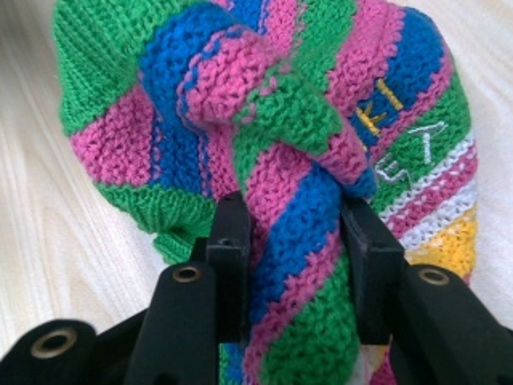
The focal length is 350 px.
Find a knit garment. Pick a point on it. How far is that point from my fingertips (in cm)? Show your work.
Where the fingertips would meet: at (282, 212), depth ≈ 11.2 cm
Knit garment: at (286, 100), depth ≈ 7.0 cm
Forward = object depth - fingertip depth = 7.0 - 11.2 = -4.2 cm
Right of the fingertips ≈ -0.2 cm
Down from the fingertips ≈ -2.5 cm
Straight-line distance = sqrt(forward^2 + right^2 + down^2) = sqrt((-4.2)^2 + (-0.2)^2 + (-2.5)^2) = 4.9 cm
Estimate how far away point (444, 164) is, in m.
0.093
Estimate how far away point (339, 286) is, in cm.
7.4
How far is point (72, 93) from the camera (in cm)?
8.4
